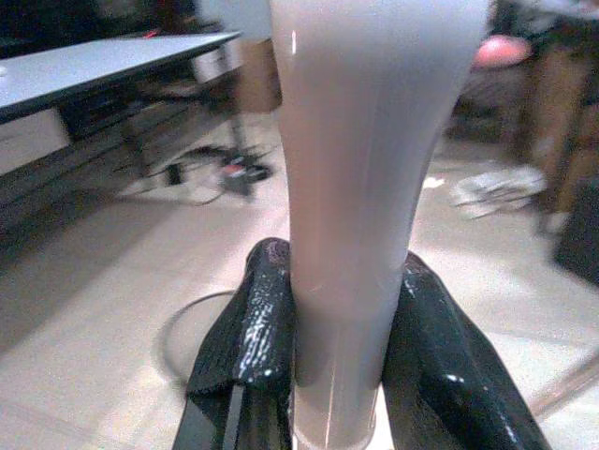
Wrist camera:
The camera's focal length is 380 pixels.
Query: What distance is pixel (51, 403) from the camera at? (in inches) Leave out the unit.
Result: 35.4
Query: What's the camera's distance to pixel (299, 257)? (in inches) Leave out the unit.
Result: 2.6
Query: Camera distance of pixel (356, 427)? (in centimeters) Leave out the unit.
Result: 9.2
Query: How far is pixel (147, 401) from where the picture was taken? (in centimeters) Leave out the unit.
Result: 87.9
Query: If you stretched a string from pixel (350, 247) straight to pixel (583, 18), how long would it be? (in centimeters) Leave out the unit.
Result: 133.5
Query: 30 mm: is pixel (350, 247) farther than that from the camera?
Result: yes
